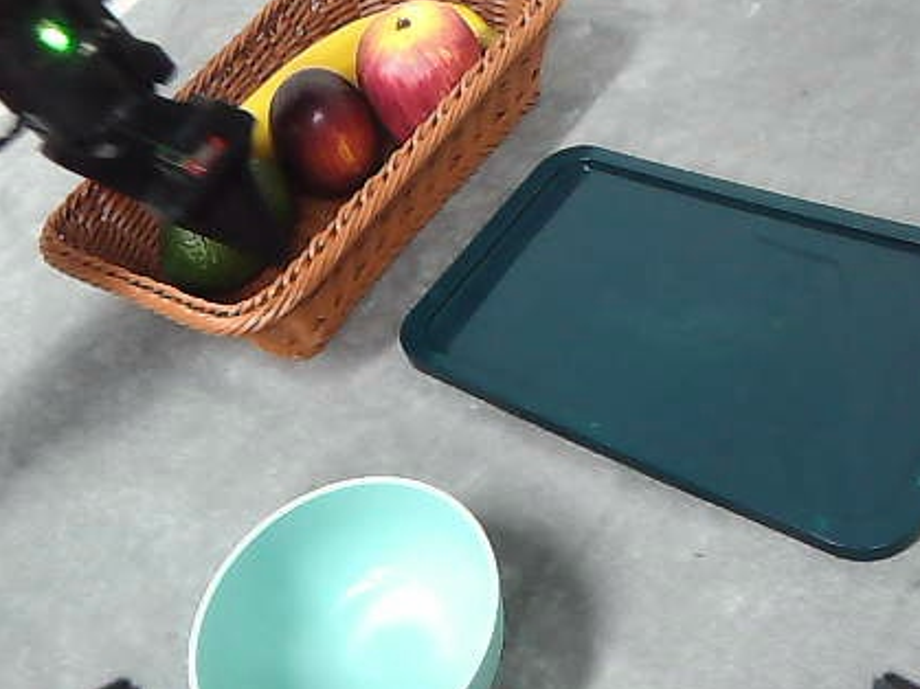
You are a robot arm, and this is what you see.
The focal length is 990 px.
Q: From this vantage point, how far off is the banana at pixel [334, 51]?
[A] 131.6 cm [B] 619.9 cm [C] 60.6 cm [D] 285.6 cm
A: C
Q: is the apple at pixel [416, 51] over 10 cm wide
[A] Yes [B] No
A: B
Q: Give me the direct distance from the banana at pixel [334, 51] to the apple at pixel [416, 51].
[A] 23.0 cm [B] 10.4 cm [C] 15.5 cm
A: B
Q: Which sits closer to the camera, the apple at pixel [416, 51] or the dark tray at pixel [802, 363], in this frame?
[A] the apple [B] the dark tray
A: B
